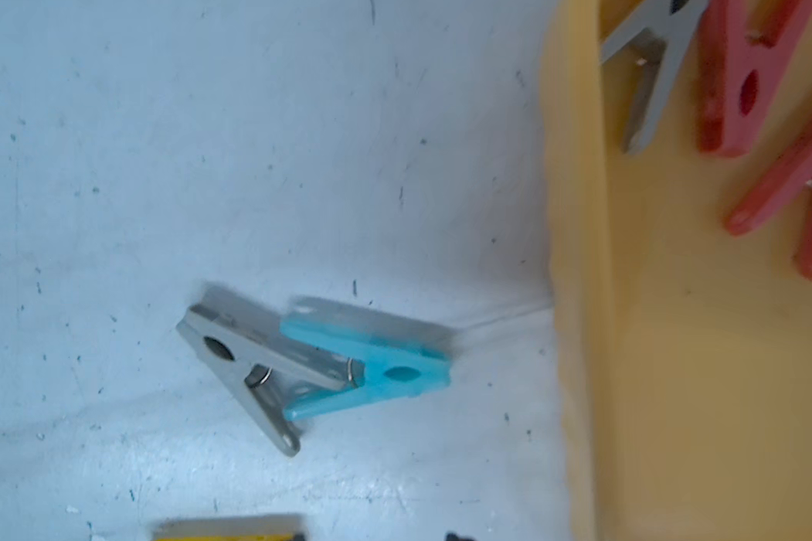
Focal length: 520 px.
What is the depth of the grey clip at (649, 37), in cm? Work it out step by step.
True size ≈ 2.1 cm
Edges: (619, 25), (684, 52)
Size in the image = sqrt((684 - 619)^2 + (52 - 25)^2) = 70 px
Distance from the camera = focal length * true size / size in the image = 520 * 2.1 / 70 = 15.6 cm
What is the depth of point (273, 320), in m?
0.178
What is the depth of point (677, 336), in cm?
17.1
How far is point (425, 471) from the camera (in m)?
0.182
